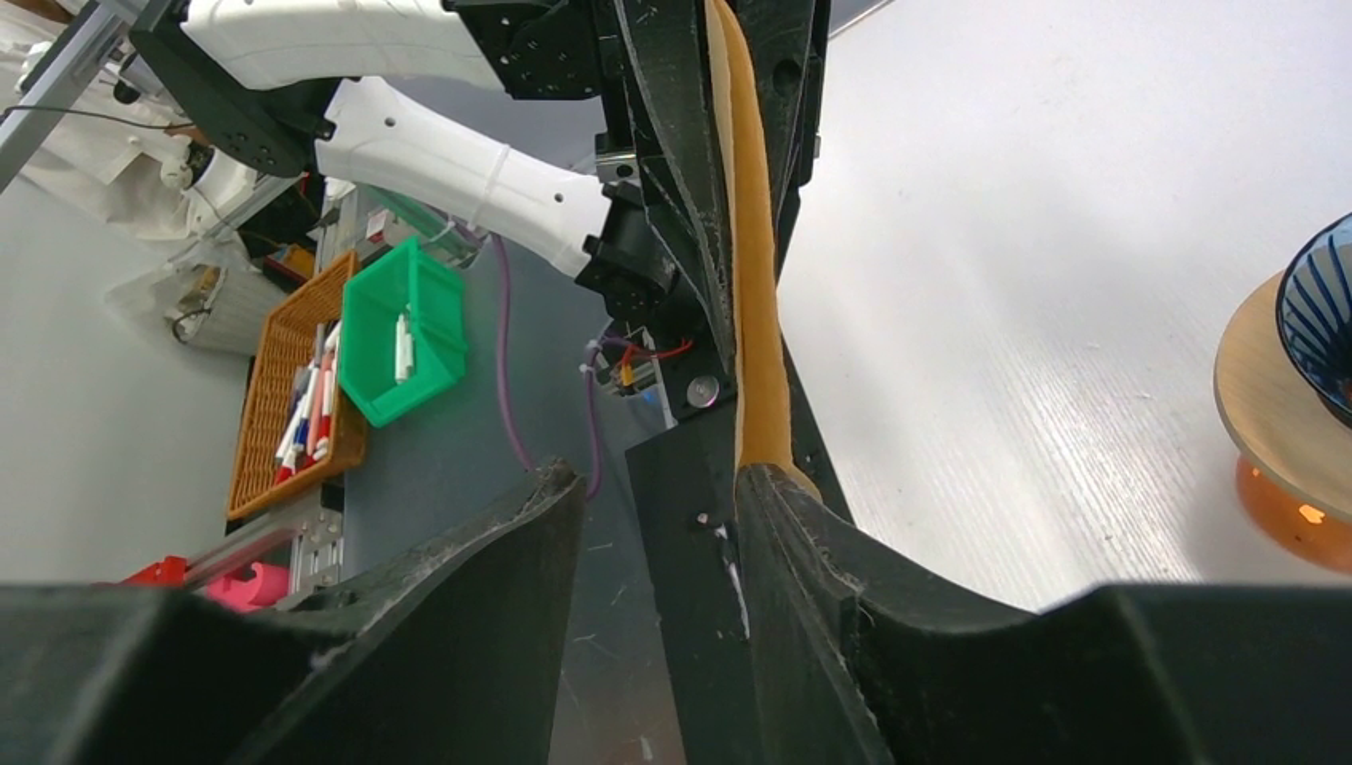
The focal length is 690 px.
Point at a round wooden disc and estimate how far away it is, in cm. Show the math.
Pixel: (1289, 434)
Edges: (1235, 314), (1326, 510)
Apparent span = sqrt((1326 - 1235)**2 + (510 - 314)**2) = 216 px
Physical span ~ 8.3 cm
Distance = focal length * physical span / apparent span = 690 * 8.3 / 216 = 26.5 cm
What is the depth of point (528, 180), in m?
0.48
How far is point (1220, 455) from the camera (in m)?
0.39
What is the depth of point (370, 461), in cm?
79.3
